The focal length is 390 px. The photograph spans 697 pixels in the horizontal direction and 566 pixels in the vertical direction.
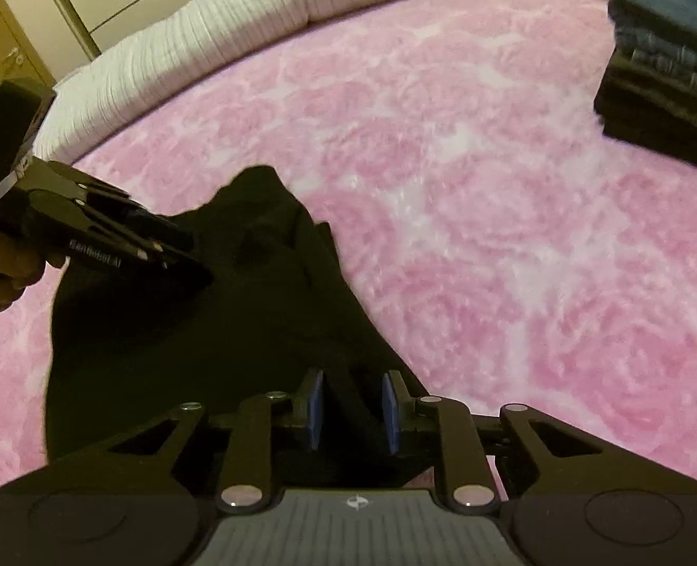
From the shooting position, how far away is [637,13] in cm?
21.1

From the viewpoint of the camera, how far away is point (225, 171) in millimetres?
425

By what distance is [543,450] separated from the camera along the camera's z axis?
0.066 meters

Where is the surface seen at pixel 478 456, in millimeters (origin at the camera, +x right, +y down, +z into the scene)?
(25, 33, 68)

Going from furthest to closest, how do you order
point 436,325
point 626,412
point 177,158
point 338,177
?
point 177,158
point 338,177
point 436,325
point 626,412

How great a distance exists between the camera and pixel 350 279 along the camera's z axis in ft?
0.914

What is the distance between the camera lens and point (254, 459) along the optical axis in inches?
2.69

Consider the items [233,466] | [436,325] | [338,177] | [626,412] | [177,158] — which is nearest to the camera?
[233,466]

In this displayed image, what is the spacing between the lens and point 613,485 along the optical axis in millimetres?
50

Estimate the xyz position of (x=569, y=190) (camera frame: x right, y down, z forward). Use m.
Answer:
(0.169, -0.072, 0.262)

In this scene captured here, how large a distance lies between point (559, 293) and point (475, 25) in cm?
47.7

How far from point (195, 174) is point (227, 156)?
45 millimetres

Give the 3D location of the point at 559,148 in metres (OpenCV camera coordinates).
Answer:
(0.181, -0.117, 0.290)

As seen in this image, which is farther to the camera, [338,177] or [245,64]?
[245,64]

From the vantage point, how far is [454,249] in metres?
0.265

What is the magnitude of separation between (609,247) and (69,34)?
206.9 cm

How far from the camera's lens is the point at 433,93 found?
0.394 m

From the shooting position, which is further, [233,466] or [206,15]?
[206,15]

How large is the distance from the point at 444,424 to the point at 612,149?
0.319 m

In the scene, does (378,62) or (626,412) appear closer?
(626,412)

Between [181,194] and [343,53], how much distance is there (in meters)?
0.324

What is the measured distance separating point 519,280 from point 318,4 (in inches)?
26.24

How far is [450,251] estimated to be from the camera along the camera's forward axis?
266mm
